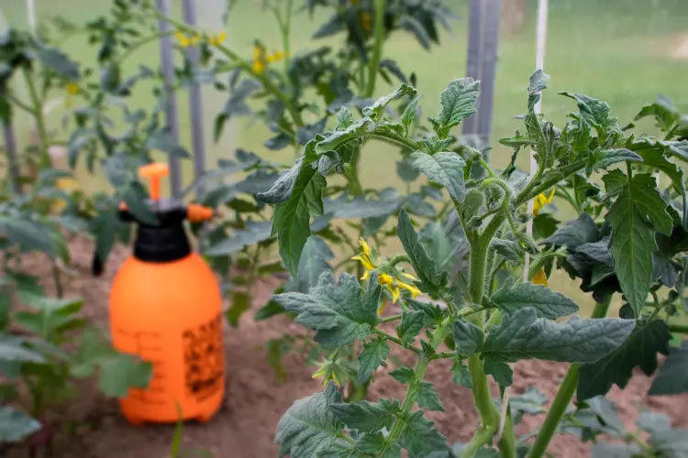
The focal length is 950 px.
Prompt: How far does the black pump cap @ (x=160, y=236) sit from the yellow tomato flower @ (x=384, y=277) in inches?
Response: I'd say 18.2 inches.

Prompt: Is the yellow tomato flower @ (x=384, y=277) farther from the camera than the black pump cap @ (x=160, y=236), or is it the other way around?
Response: The black pump cap, I'd say.

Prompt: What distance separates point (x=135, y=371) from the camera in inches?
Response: I'd estimate 39.5 inches.

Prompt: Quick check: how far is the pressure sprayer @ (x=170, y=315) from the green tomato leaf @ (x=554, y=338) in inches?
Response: ~21.8 inches

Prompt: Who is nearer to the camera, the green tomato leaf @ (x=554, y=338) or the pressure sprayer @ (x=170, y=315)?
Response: The green tomato leaf is nearer the lens.

